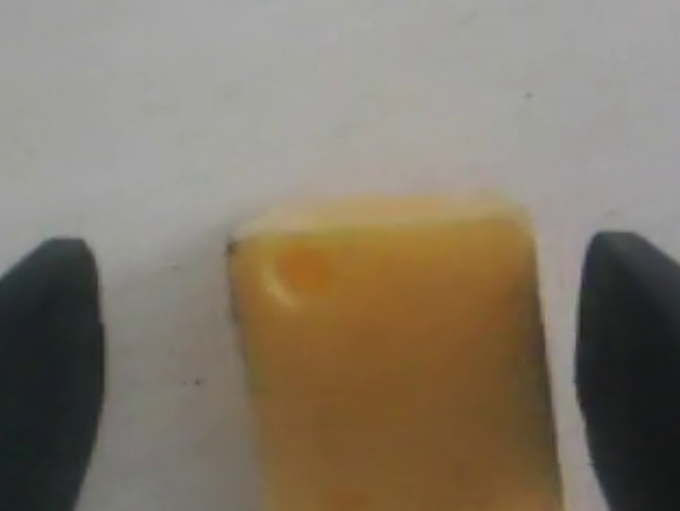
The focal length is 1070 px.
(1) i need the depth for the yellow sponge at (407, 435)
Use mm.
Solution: approximately 116 mm
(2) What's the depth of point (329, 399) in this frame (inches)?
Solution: approximately 4.5 in
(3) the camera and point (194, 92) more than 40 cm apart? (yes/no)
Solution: no
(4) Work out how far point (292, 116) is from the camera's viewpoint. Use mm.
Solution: approximately 171 mm
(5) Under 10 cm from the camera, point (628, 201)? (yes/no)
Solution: no
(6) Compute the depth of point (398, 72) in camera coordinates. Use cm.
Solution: approximately 17.2 cm
